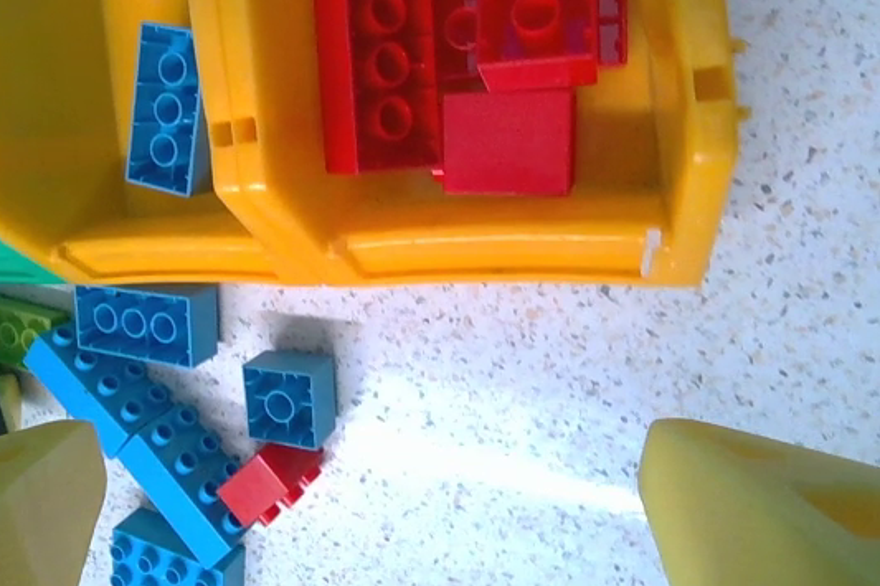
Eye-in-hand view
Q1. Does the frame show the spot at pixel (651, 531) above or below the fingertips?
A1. The spot at pixel (651, 531) appears below the fingertips in the frame.

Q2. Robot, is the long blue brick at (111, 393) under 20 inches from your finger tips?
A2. yes

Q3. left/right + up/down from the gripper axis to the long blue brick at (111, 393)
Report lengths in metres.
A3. Move the gripper 0.113 metres left and 0.128 metres down.

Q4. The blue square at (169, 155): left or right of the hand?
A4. For the blue square at (169, 155), it's left.

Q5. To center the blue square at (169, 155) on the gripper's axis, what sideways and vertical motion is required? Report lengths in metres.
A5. The sideways and vertical offset from the gripper's axis to the blue square at (169, 155) is 0.079 metres left and 0.022 metres down.

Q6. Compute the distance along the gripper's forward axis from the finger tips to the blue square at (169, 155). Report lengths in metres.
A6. Estimated 0.173 metres.

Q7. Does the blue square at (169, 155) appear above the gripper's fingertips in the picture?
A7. Yes.

